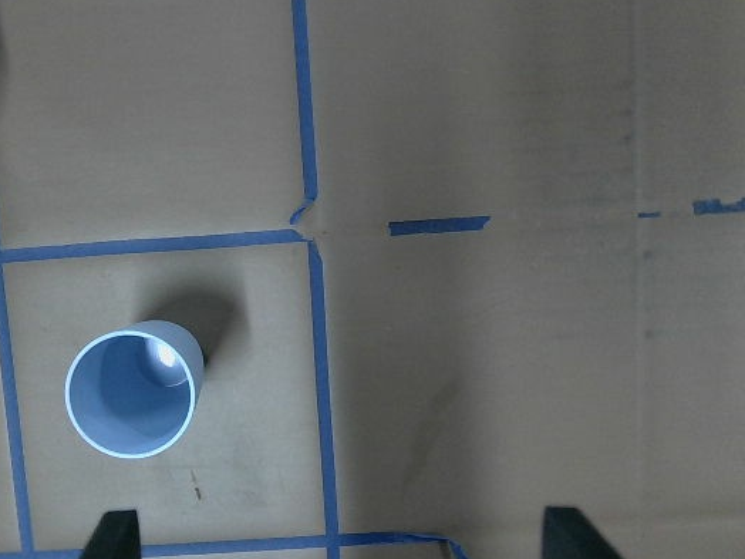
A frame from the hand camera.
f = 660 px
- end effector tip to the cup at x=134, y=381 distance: 13.9 inches
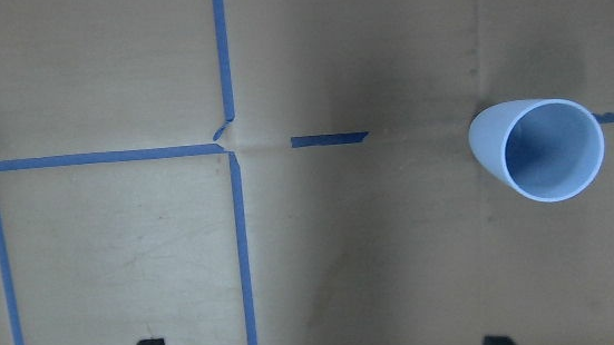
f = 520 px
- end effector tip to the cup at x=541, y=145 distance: 14.9 inches
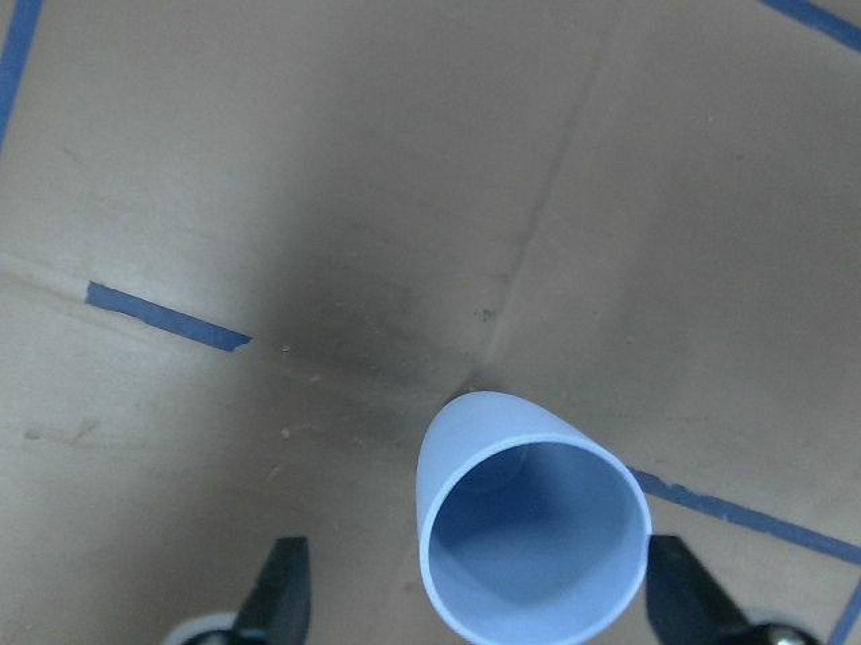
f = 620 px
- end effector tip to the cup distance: 4.9 inches
